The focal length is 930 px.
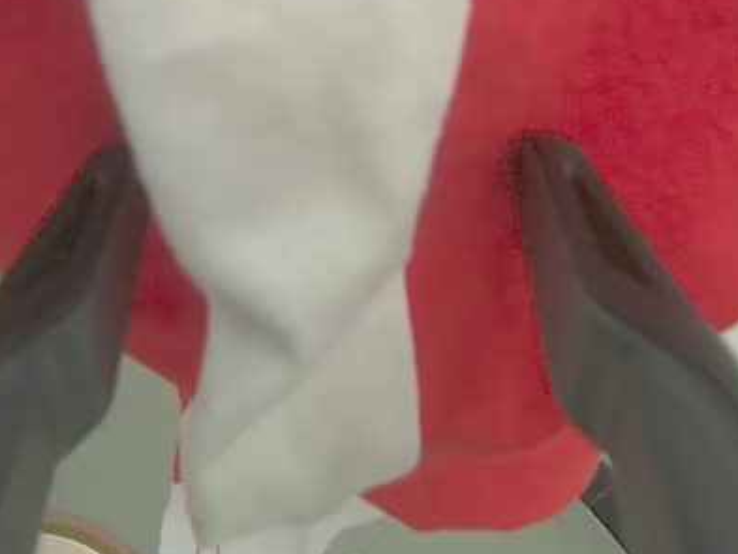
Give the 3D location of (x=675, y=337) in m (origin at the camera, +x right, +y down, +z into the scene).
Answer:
(0.026, 0.005, 0.084)

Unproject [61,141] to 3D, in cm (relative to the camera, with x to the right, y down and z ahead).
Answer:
(-3.8, -1.7, 11.1)

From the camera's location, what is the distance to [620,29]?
0.113 m

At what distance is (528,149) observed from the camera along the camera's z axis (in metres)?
0.109

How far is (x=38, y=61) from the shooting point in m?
0.101

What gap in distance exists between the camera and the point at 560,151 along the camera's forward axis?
0.347ft

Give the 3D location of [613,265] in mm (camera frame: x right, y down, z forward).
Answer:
(23, -2, 92)

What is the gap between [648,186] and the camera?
0.127 meters

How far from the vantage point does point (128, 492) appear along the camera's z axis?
67.1 centimetres

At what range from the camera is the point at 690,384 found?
80mm

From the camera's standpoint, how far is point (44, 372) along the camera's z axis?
8.0cm

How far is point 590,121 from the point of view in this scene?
0.394 ft
